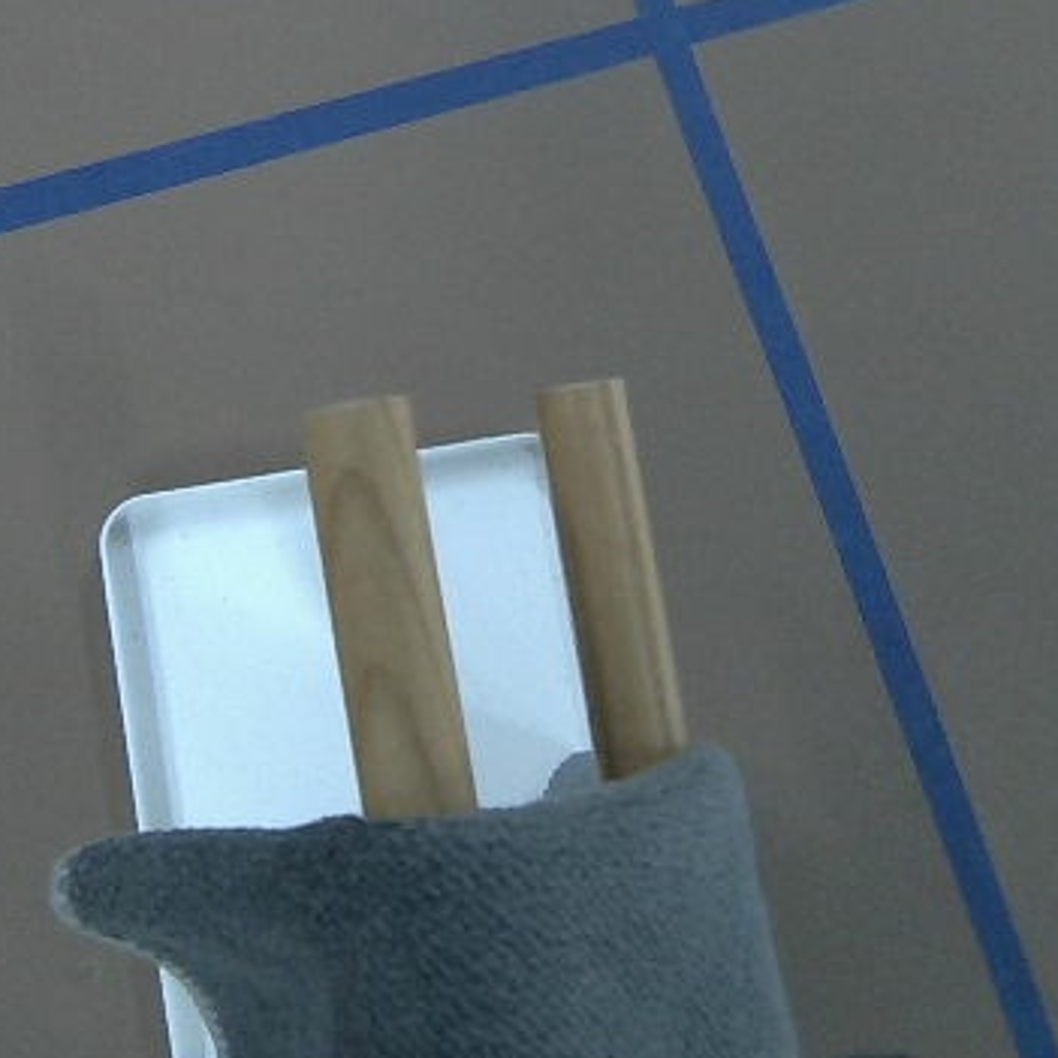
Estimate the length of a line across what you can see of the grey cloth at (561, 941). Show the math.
Real span ≈ 8.2 cm
Edges: (201, 998), (764, 910)
Span in the image = sqrt((764 - 201)^2 + (998 - 910)^2) = 570 px
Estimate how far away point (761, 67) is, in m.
0.35
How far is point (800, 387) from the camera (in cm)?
34.2
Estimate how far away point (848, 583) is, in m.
0.34
